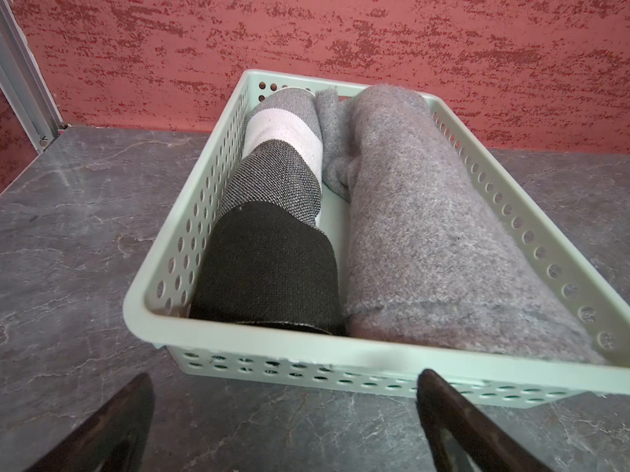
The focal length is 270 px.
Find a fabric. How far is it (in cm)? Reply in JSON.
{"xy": [268, 274], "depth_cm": 15.1}
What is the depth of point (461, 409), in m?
0.074
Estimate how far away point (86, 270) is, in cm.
21.6
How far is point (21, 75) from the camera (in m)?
0.330
